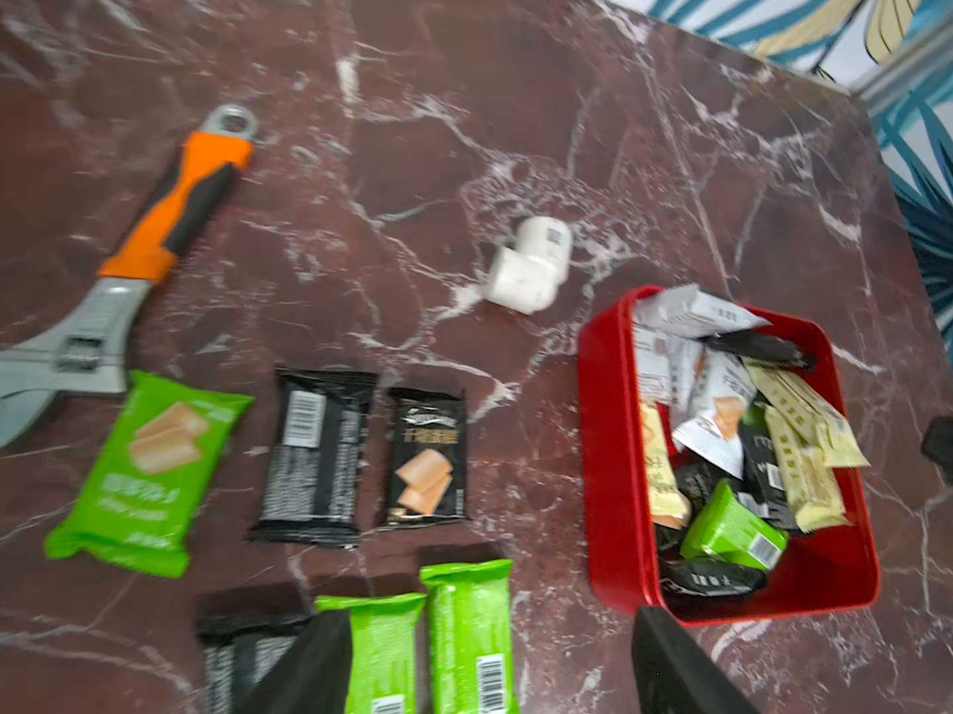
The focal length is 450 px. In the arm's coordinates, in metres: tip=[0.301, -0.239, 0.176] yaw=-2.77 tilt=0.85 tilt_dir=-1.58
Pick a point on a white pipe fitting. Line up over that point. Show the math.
White pipe fitting: pixel (529, 270)
Spot straight below the gripper: (371, 565)
Gap right in the picture ~ 0.078 m
Gap up in the picture ~ 0.163 m
Picture right, in the arm's axes = (cos(yaw), sin(yaw)) = (cos(-2.77), sin(-2.77)) = (-0.932, -0.363)
Picture up, in the arm's axes = (-sin(yaw), cos(yaw)) = (0.363, -0.932)
Move = gap right * picture right + gap up * picture up = 0.078 * (-0.932, -0.363) + 0.163 * (0.363, -0.932) = (-0.014, -0.180) m
New position = tip + move = (0.301, -0.239) + (-0.014, -0.180) = (0.287, -0.419) m
Length of the move = sqrt((-0.014)**2 + (-0.180)**2) = 0.181 m
Lined up before moving (within 0.02 m)? 0.181 >= 0.02, so no
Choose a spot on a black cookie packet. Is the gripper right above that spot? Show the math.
Black cookie packet: pixel (428, 460)
Spot straight below the gripper: (371, 565)
Gap right in the picture ~ 0.024 m
Gap up in the picture ~ 0.051 m
Picture right, in the arm's axes = (cos(yaw), sin(yaw)) = (cos(-2.77), sin(-2.77)) = (-0.932, -0.363)
Picture up, in the arm's axes = (-sin(yaw), cos(yaw)) = (0.363, -0.932)
Move = gap right * picture right + gap up * picture up = 0.024 * (-0.932, -0.363) + 0.051 * (0.363, -0.932) = (-0.004, -0.056) m
New position = tip + move = (0.301, -0.239) + (-0.004, -0.056) = (0.297, -0.295) m
Length of the move = sqrt((-0.004)**2 + (-0.056)**2) = 0.056 m
Lined up (within 0.02 m)? 0.056 >= 0.02, so no
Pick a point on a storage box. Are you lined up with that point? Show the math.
Storage box: pixel (825, 578)
Spot straight below the gripper: (371, 565)
Gap right in the picture ~ 0.314 m
Gap up in the picture ~ -0.015 m
Picture right, in the arm's axes = (cos(yaw), sin(yaw)) = (cos(-2.77), sin(-2.77)) = (-0.932, -0.363)
Picture up, in the arm's axes = (-sin(yaw), cos(yaw)) = (0.363, -0.932)
Move = gap right * picture right + gap up * picture up = 0.314 * (-0.932, -0.363) + (-0.015) * (0.363, -0.932) = (-0.298, -0.100) m
New position = tip + move = (0.301, -0.239) + (-0.298, -0.100) = (0.003, -0.339) m
Length of the move = sqrt((-0.298)**2 + (-0.100)**2) = 0.314 m
Lined up (within 0.02 m)? 0.314 >= 0.02, so no
